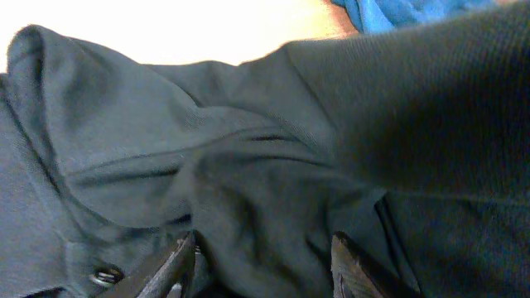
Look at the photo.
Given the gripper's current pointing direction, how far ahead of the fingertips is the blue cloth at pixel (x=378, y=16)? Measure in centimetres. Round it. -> Roughly 22 centimetres.
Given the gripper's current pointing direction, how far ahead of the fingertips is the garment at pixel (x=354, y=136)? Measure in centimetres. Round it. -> Roughly 5 centimetres.
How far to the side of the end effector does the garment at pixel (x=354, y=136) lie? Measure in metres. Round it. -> Close to 0.05 metres to the right.
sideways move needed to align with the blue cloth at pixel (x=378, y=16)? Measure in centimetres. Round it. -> Something like 11 centimetres to the right.
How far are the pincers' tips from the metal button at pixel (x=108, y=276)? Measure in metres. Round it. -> It's 0.07 metres.
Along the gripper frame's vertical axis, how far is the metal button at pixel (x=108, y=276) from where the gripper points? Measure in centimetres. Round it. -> Move the gripper 3 centimetres down.
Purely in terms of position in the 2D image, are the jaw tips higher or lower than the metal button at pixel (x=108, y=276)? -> In the 2D image, the jaw tips appear higher than the metal button at pixel (x=108, y=276).
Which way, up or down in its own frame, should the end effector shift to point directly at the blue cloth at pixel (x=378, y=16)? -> Move the gripper up.
